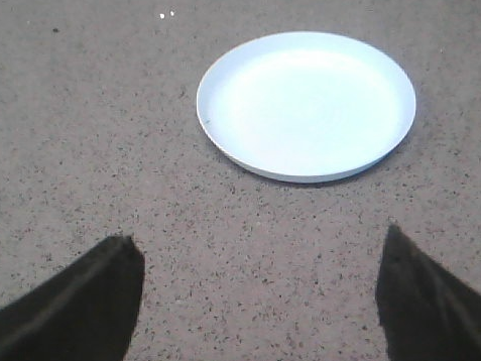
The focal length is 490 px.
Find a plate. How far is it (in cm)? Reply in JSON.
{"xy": [302, 106], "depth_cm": 43.7}
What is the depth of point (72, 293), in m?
0.085
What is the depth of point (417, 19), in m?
0.521
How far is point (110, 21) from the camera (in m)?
0.540
